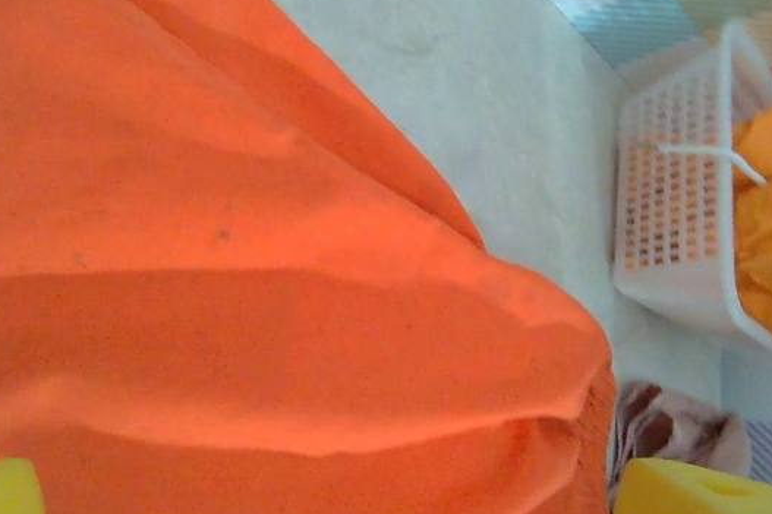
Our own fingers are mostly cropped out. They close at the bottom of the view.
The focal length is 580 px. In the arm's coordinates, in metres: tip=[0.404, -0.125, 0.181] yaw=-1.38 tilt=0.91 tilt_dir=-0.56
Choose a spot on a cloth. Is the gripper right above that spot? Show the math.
Cloth: at (167, 274)
Spot straight below the gripper: (57, 426)
Gap right in the image: about 0.036 m
Gap up in the image: about 0.056 m
Image right, in the arm's axes = (cos(yaw), sin(yaw)) = (cos(-1.38), sin(-1.38)) = (0.190, -0.982)
Image up, in the arm's axes = (-sin(yaw), cos(yaw)) = (0.982, 0.190)
Move = gap right * image right + gap up * image up = 0.036 * (0.190, -0.982) + 0.056 * (0.982, 0.190) = (0.062, -0.025) m
New position = tip + move = (0.404, -0.125) + (0.062, -0.025) = (0.466, -0.150) m
Length of the move = sqrt(0.062^2 + (-0.025)^2) = 0.067 m
Lined up (within 0.02 m)? 0.067 >= 0.02, so no
